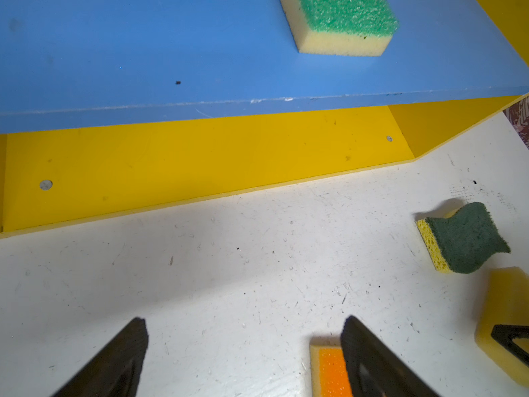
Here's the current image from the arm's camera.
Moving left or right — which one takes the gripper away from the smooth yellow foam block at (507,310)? Left
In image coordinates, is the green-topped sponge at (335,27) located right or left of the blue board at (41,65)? Right
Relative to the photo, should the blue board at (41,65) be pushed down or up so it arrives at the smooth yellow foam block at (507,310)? Down
